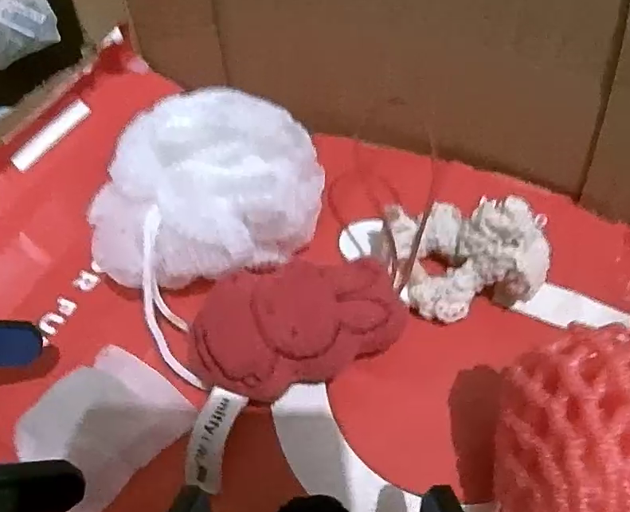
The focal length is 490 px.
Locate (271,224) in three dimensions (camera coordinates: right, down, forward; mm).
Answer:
(-16, -12, 176)

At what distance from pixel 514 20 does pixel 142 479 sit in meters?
0.239

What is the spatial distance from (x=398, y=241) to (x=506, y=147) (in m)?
0.097

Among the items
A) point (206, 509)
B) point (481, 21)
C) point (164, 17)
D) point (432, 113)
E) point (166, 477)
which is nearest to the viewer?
point (206, 509)

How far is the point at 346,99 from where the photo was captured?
26.5 cm

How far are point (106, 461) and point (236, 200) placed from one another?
0.333ft

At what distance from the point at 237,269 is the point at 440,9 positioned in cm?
15.2

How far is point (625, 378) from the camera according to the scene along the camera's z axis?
3.93 inches

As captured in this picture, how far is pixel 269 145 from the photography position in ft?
0.569

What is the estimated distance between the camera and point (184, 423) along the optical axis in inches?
6.08

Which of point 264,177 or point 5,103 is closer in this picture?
point 264,177

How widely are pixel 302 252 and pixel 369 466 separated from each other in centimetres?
10.0

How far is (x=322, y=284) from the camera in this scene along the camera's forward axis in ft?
0.523

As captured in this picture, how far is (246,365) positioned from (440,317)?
0.076 m

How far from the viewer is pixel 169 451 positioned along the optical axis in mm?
150

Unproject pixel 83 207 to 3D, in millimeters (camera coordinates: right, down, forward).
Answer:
(-127, -32, 250)

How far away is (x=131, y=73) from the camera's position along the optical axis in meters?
0.294

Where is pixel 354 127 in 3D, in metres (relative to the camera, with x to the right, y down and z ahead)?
(0.022, -0.075, 0.275)

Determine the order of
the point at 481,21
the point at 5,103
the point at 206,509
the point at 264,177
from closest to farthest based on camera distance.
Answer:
the point at 206,509 → the point at 264,177 → the point at 481,21 → the point at 5,103

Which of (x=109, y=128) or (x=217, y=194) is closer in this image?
(x=217, y=194)

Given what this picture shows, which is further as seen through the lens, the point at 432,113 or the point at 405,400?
the point at 432,113

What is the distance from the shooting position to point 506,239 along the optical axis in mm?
182

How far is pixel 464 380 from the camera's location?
166mm
